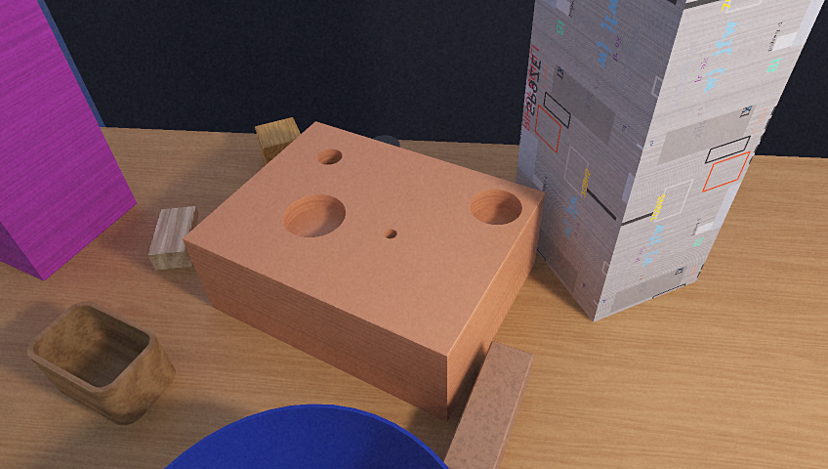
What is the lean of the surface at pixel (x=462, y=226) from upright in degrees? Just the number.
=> 90
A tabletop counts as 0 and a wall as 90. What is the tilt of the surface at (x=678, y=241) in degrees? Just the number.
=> 90
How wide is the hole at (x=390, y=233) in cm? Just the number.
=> 0.8
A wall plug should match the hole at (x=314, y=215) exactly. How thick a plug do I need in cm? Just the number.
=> 4.1
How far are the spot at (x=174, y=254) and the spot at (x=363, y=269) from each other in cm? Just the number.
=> 17.7
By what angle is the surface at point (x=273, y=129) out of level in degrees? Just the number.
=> 0
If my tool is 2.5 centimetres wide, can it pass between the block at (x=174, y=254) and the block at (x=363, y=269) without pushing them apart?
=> Yes
